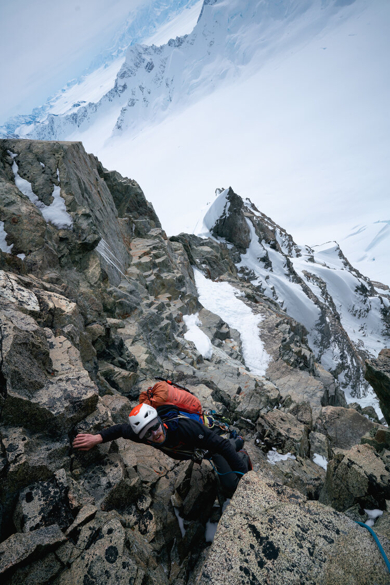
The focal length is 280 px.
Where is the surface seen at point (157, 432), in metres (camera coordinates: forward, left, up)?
(4.35, 0.59, -2.20)

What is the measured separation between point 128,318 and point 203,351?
19.8 feet

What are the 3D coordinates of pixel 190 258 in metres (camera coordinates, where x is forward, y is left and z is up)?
(34.91, 0.56, 4.30)

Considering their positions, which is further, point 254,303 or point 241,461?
point 254,303

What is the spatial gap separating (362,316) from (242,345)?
63.4m

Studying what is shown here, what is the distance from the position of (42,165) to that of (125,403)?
1165 cm

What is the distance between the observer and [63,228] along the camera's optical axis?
1194cm

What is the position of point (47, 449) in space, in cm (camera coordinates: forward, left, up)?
(411, 219, -233)

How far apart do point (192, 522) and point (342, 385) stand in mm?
42113

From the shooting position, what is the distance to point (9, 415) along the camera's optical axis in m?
4.11

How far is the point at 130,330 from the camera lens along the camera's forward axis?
46.6 ft

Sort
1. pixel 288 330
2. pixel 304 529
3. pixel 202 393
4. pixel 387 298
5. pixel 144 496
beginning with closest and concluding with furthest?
pixel 304 529
pixel 144 496
pixel 202 393
pixel 288 330
pixel 387 298

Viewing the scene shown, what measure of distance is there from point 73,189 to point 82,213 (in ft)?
5.16

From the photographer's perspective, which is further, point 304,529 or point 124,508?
point 124,508

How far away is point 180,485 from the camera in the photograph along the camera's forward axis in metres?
5.06

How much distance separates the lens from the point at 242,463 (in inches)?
183

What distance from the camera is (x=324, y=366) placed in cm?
4062

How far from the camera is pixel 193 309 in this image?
2397 cm

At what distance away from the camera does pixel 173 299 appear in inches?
884

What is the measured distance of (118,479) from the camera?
431 centimetres

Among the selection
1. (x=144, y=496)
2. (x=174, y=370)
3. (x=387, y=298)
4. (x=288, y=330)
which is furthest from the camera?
(x=387, y=298)

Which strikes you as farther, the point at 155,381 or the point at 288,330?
the point at 288,330

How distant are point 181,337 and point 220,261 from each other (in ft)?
76.2
